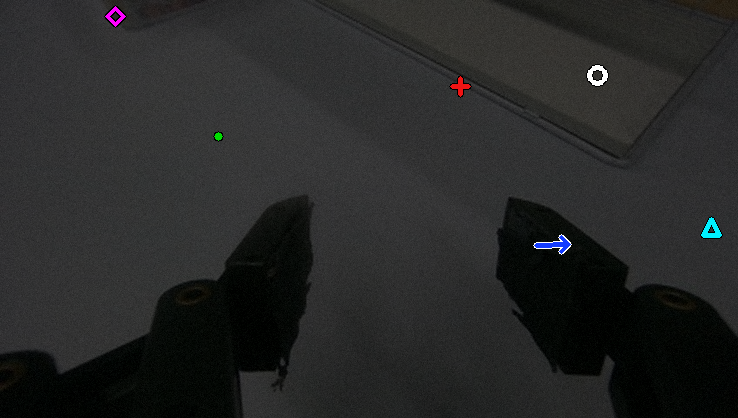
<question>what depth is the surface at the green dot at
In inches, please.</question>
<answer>9.1 inches.</answer>
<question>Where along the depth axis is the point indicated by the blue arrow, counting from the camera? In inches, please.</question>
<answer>3.0 inches.</answer>
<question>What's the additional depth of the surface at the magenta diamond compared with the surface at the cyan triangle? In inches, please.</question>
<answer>4.8 inches.</answer>
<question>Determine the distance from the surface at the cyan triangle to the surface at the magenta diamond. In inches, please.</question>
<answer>17.0 inches.</answer>
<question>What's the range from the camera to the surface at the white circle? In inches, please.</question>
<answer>9.2 inches.</answer>
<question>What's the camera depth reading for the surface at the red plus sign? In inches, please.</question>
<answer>9.9 inches.</answer>
